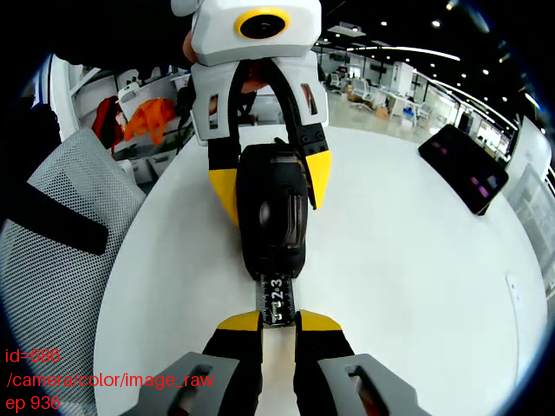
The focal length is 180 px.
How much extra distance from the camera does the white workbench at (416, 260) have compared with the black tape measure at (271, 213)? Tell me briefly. Looks like 4.9 cm.
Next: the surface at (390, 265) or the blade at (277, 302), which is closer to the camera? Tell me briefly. Should be the blade at (277, 302).
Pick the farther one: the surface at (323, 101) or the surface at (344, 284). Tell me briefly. the surface at (344, 284)
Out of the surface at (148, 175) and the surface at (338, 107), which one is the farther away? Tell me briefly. The surface at (338, 107) is further away.
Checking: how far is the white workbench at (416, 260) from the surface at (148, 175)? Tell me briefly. Straight line: 167.1 cm.
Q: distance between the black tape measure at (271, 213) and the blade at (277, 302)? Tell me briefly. Roughly 6.2 cm.
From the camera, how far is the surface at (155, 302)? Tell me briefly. That's 12.8 cm.
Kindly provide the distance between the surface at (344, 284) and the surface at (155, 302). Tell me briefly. It comes to 17.2 cm.
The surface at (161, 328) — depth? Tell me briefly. The camera is 11.2 cm from the surface at (161, 328).
